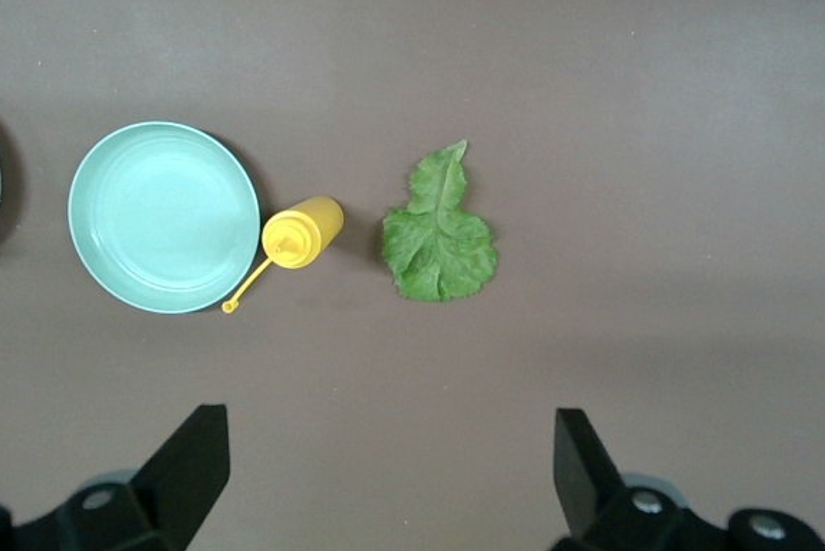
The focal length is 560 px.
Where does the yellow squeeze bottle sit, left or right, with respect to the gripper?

left

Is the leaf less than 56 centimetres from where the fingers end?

yes

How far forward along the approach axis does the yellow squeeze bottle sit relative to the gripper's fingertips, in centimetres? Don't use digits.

twenty-eight centimetres

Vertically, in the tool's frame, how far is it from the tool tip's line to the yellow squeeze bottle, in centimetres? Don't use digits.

two centimetres up

